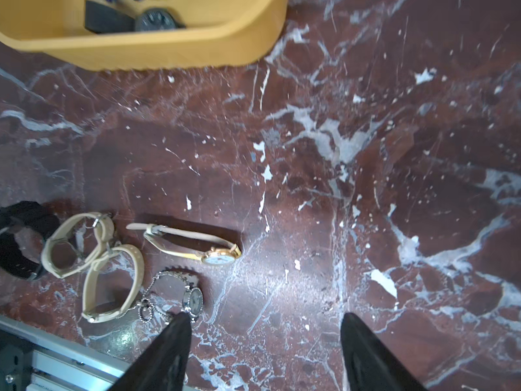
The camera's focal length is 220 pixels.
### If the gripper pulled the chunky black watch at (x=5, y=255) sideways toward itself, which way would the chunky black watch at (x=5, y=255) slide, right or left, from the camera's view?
right

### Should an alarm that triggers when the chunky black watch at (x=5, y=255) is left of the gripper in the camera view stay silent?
no

